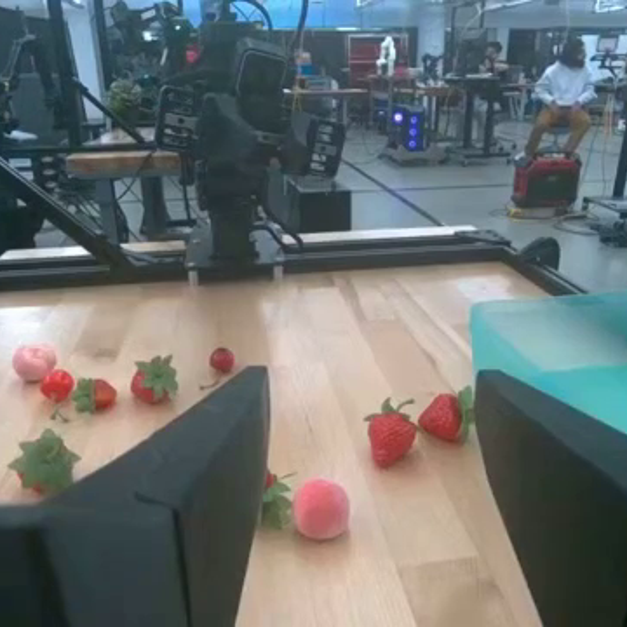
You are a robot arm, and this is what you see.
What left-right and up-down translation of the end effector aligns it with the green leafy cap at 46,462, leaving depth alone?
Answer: 17.8 cm to the left, then 15.4 cm down
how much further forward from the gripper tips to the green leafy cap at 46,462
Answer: 19.9 cm
